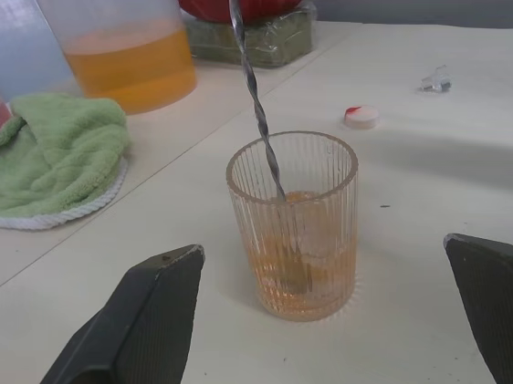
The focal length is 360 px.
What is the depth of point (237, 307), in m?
0.234
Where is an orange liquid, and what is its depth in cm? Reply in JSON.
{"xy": [137, 66], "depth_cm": 44.7}
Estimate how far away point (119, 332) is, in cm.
6.1
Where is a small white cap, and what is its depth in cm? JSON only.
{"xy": [360, 118], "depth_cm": 38.8}
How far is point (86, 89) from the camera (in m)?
0.472
